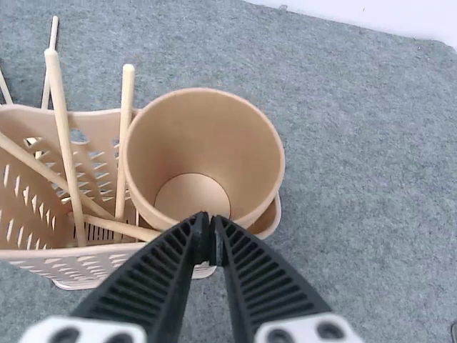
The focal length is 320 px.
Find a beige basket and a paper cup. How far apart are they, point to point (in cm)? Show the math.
Beige basket: at (37, 228), depth ≈ 22.6 cm
Paper cup: at (202, 150), depth ≈ 20.7 cm
Difference in the image plane ≈ 12.7 cm
Depth difference = 22.6 - 20.7 = 1.9 cm
Straight-line distance = sqrt(difference in the image plane^2 + depth difference^2) = sqrt(12.7^2 + 1.9^2) = 12.8 cm
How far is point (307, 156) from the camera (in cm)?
38.6
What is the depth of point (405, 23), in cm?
51.1
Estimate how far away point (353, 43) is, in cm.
48.7
